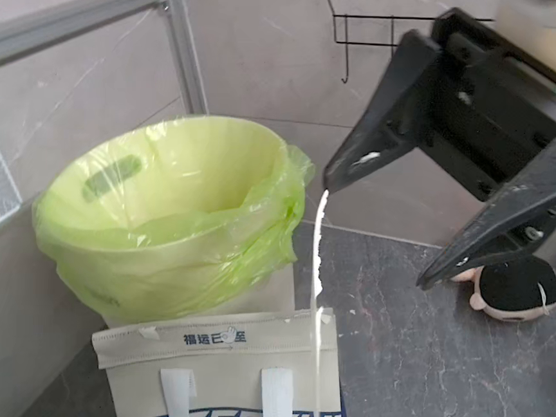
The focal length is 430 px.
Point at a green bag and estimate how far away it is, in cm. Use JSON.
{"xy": [168, 252], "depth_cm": 38.2}
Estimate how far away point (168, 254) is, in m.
0.383
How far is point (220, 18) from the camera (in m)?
0.785
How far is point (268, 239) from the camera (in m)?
0.435
